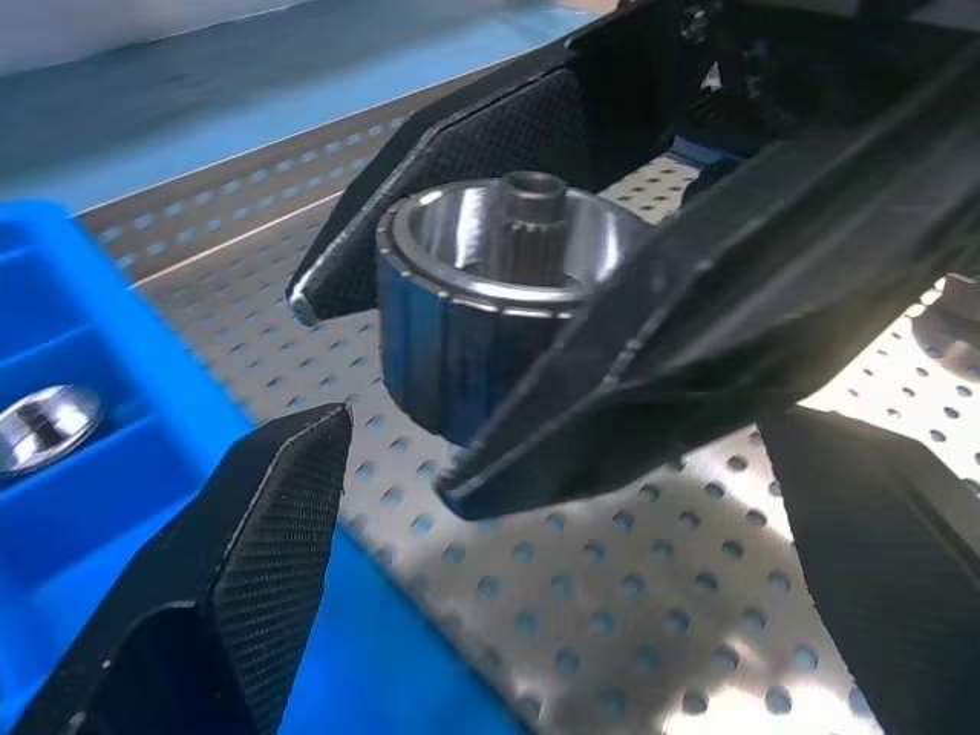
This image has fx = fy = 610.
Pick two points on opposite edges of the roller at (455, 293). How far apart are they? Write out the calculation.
Actual size: about 3.8 cm
Opposite edges: (383, 377), (556, 178)
Size in the image = sqrt((556 - 383)^2 + (377 - 178)^2) = 264 px
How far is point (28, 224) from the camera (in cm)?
22.4
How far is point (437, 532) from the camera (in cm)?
19.2
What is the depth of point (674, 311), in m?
0.055
